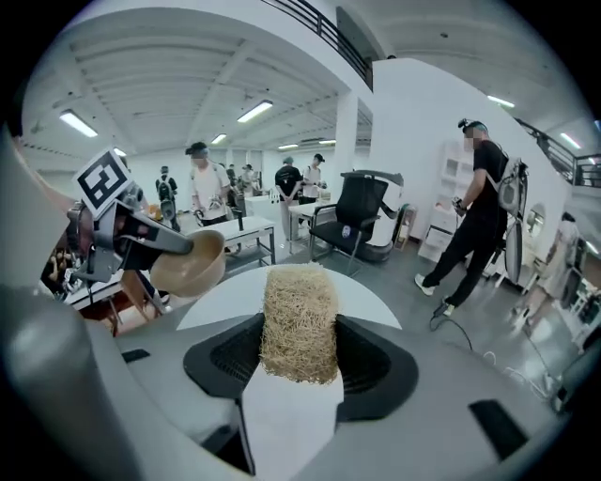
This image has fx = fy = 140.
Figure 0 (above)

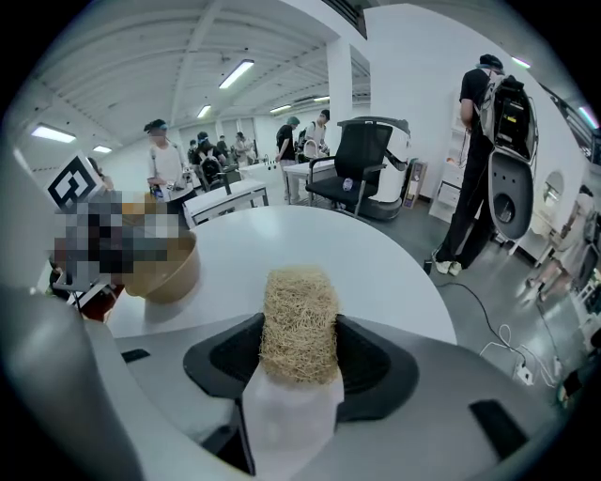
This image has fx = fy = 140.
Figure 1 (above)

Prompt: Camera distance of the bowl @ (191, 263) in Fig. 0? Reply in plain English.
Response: The bowl @ (191, 263) in Fig. 0 sits 0.19 metres from the camera.

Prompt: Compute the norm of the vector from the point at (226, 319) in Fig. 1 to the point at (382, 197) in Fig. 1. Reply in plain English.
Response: The straight-line distance between the point at (226, 319) in Fig. 1 and the point at (382, 197) in Fig. 1 is 1.57 metres.

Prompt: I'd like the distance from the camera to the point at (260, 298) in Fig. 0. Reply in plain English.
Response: The distance from the camera to the point at (260, 298) in Fig. 0 comes out to 0.34 metres.

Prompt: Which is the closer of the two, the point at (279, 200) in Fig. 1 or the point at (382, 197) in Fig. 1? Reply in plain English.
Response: Between the point at (279, 200) in Fig. 1 and the point at (382, 197) in Fig. 1, the one closer to the camera is the point at (382, 197) in Fig. 1.

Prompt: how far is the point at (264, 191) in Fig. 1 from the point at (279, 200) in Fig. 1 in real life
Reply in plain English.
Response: Straight-line distance, the point at (279, 200) in Fig. 1 to the point at (264, 191) in Fig. 1: 1.47 metres.

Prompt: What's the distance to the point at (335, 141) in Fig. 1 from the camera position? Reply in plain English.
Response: In camera coordinates, the point at (335, 141) in Fig. 1 has a depth of 1.66 metres.

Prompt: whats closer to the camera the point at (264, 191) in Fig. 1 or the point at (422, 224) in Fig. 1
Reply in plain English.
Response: Between the point at (264, 191) in Fig. 1 and the point at (422, 224) in Fig. 1, the lens is nearest to the point at (264, 191) in Fig. 1.

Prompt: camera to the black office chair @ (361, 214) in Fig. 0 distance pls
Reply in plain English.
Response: The black office chair @ (361, 214) in Fig. 0 sits 1.33 metres from the camera.

